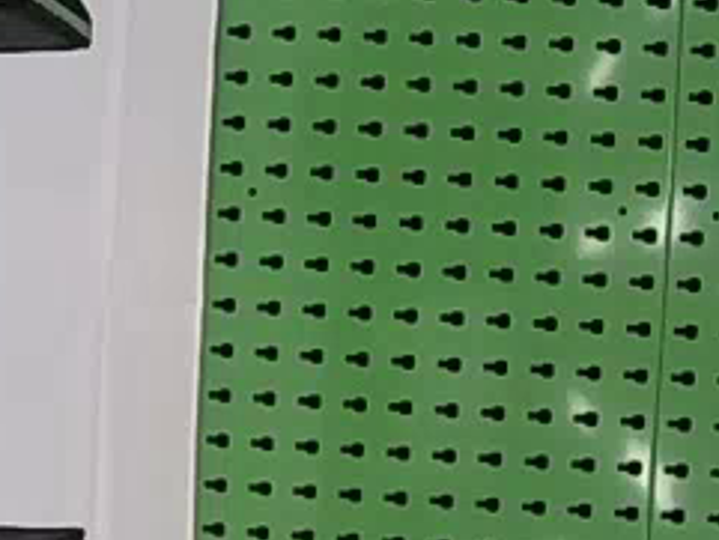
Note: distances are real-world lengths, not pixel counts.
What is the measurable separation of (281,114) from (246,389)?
0.986ft

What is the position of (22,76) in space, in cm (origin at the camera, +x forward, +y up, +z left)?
(40.4, 11.7, 20.3)

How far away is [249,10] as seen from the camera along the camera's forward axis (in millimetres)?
715

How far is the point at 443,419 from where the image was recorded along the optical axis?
0.683 metres

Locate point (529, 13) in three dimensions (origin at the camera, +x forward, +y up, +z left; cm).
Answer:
(68.1, 27.3, -18.2)

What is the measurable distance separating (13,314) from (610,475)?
0.574 metres

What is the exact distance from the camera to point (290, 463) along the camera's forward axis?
70.1 cm

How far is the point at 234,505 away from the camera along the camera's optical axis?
2.316 feet

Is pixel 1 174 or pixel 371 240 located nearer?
pixel 1 174

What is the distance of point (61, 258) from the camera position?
17.72 inches

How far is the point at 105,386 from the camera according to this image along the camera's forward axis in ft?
1.707

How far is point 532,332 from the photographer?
2.212 ft

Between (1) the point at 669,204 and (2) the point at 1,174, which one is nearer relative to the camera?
(2) the point at 1,174

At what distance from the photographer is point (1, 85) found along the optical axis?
385mm

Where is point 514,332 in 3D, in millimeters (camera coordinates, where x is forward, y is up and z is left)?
(676, -67, -166)

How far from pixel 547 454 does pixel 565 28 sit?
0.455 meters

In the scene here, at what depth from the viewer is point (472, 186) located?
68.4 cm

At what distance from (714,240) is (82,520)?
2.115 feet

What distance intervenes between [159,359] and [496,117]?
16.57 inches

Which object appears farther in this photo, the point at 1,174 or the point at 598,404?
the point at 598,404

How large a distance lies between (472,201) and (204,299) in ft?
1.017
